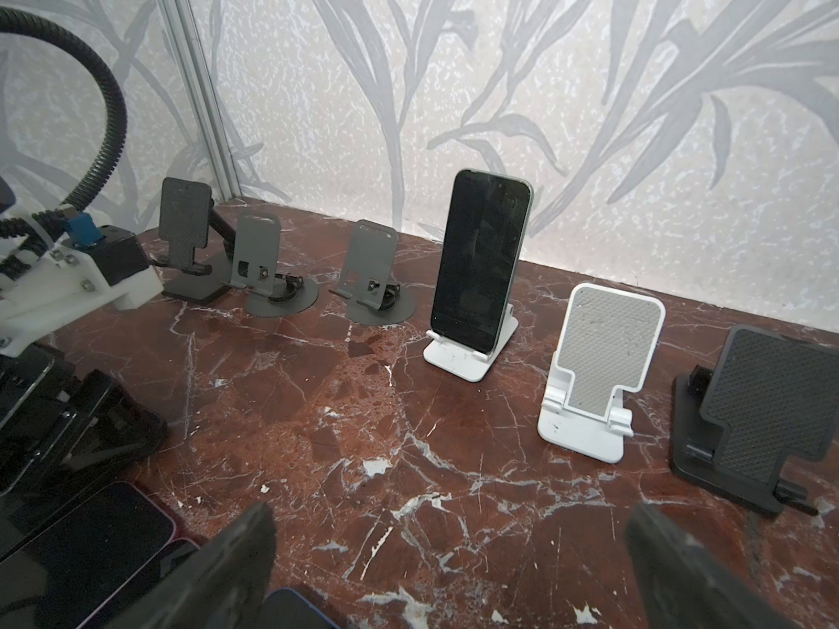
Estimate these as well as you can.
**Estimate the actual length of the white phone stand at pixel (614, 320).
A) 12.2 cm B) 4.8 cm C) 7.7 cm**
A

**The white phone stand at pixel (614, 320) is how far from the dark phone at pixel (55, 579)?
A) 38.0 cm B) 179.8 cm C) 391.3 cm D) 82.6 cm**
A

